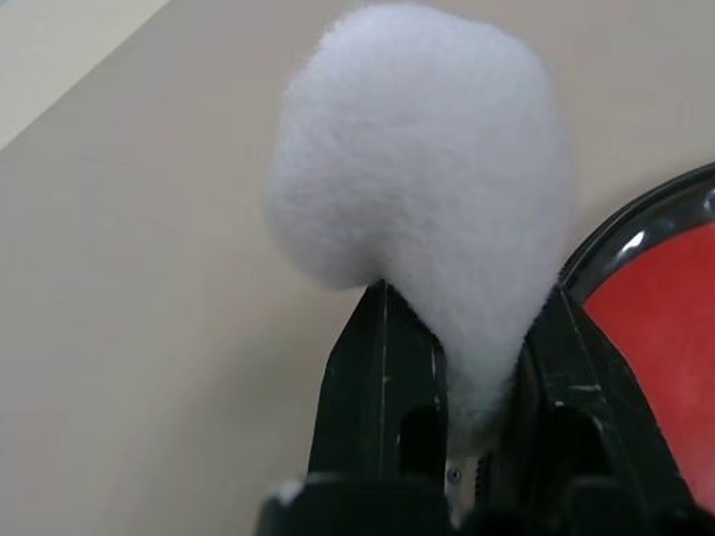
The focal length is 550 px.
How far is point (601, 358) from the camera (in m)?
0.065
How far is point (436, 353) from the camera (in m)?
0.064
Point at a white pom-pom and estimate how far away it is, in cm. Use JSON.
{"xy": [424, 171], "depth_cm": 6.6}
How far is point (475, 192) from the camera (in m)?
0.065
